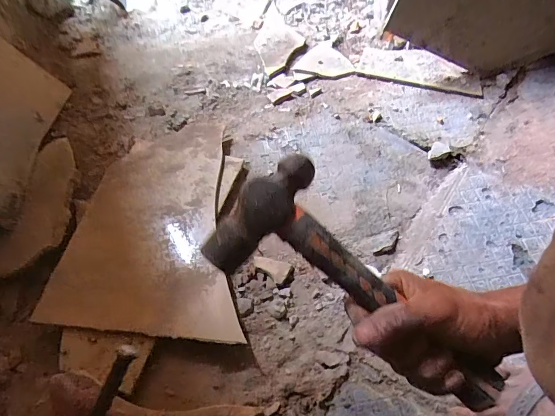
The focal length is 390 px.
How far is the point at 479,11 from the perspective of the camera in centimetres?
68.8

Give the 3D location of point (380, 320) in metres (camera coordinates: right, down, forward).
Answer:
(0.077, 0.084, 0.286)

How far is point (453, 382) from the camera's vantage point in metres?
0.289

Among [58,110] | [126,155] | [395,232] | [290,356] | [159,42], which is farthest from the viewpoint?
[159,42]

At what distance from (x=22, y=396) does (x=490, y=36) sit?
3.101ft

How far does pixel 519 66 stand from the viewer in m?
0.770

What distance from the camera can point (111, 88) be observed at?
0.831m

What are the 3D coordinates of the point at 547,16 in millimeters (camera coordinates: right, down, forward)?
(523, -372, 733)

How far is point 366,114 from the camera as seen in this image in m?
0.751

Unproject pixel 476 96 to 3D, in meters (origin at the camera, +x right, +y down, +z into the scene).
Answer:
(0.394, -0.221, 0.755)

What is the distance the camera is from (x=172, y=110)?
0.785m

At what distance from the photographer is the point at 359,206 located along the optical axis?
24.97 inches

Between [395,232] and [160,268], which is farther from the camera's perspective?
[395,232]

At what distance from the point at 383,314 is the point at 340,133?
0.489 meters

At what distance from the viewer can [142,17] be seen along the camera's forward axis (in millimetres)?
1004

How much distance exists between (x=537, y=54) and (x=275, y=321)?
0.748 meters

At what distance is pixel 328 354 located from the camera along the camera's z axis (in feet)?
1.620

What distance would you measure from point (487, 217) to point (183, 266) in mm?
472

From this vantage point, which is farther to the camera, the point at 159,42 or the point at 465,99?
the point at 159,42

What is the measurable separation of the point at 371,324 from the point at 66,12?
1122mm

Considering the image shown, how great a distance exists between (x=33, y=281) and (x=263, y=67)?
59.3cm

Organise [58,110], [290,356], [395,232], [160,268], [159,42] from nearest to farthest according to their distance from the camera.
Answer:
[290,356], [160,268], [395,232], [58,110], [159,42]

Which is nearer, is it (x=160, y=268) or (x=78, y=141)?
(x=160, y=268)
